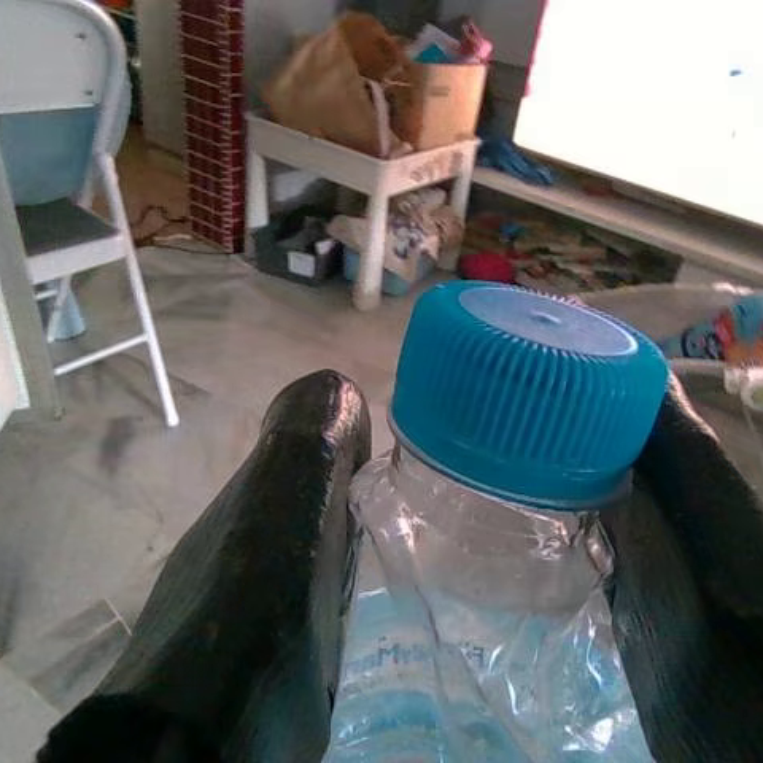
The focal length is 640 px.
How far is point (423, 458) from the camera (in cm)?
7.3
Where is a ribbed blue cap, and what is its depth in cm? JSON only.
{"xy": [530, 393], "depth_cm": 6.4}
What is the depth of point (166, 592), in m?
0.06
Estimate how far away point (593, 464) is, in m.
0.07
